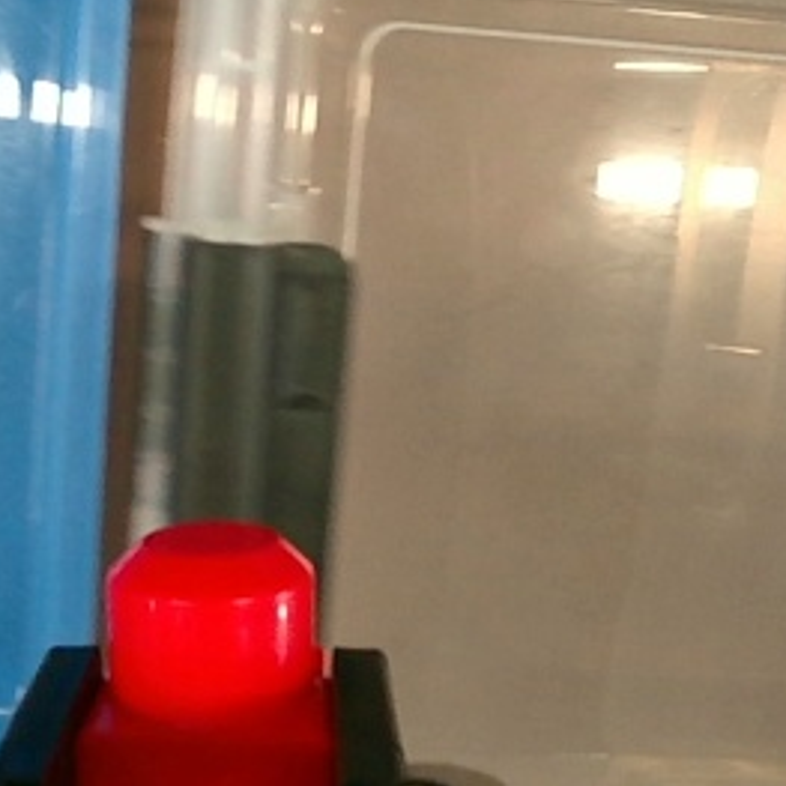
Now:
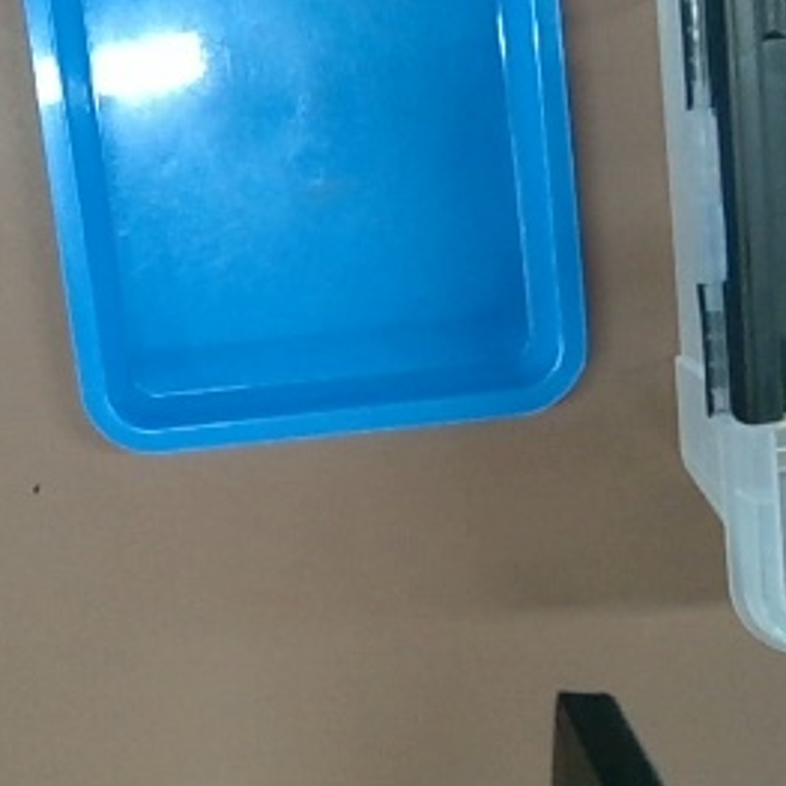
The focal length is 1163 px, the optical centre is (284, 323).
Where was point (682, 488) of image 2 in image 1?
out of view
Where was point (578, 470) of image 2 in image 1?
out of view
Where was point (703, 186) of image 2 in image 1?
hidden
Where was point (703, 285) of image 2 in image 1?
out of view
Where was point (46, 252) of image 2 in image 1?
out of view
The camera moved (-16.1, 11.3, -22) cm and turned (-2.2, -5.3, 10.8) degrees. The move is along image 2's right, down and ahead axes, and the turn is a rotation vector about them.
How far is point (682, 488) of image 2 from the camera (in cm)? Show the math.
Match in image 1: out of view, so can't triangulate
Depth by eye ~ 63.4 cm
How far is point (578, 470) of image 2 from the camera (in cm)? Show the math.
Match in image 1: out of view, so can't triangulate
Depth by eye ~ 63.5 cm
